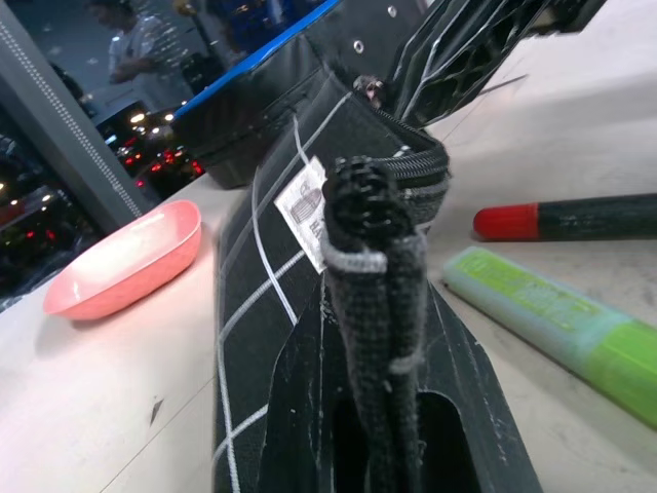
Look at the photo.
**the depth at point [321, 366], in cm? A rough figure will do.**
About 6 centimeters

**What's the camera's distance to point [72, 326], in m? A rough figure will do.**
About 0.38 meters

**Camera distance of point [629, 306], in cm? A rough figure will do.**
About 15 centimeters

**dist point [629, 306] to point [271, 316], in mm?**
About 131 millimeters

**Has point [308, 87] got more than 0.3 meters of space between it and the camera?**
Yes

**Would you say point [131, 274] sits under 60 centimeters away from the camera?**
Yes

